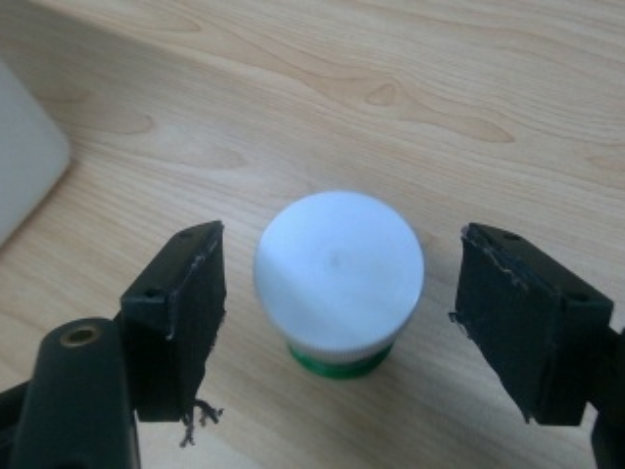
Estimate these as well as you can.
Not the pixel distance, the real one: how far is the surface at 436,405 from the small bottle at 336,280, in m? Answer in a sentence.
The real-world distance between the surface at 436,405 and the small bottle at 336,280 is approximately 0.067 m.
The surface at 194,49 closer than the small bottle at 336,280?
Nope
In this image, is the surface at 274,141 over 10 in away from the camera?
Nope
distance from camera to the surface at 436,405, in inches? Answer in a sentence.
Relative to the camera, the surface at 436,405 sits at a depth of 5.3 in.
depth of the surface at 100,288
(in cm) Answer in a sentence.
Seen from the camera, the surface at 100,288 lies at a depth of 16.0 cm.
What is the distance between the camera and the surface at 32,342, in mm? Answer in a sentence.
The surface at 32,342 lies at roughly 152 mm from the camera.
